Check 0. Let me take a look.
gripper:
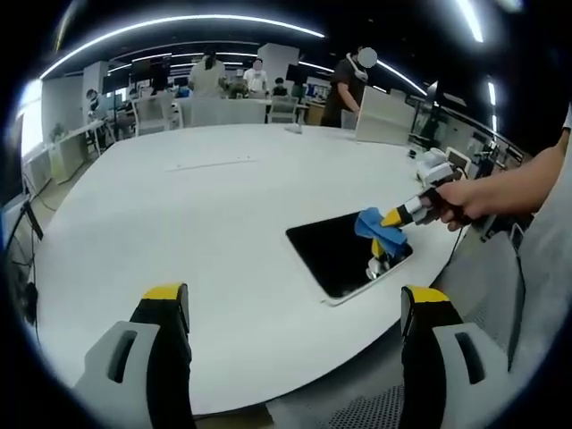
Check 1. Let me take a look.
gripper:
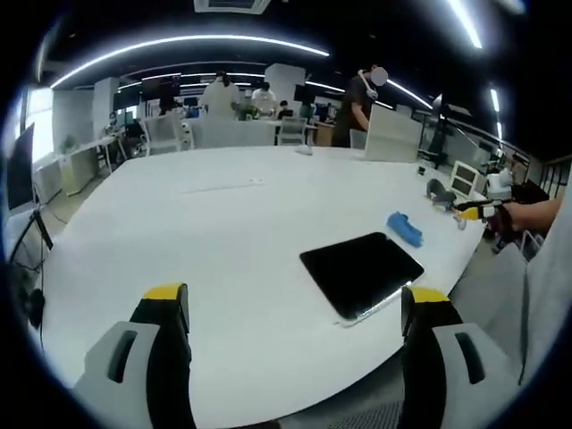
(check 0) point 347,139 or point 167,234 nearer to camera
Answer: The nearer one is point 167,234.
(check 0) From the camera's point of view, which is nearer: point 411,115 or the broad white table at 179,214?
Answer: The closer one is the broad white table at 179,214.
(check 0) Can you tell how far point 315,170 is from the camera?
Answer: It's 0.667 meters away.
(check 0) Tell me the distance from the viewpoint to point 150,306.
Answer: Roughly 0.069 meters from the viewpoint.
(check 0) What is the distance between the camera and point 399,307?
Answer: Close to 0.244 meters.
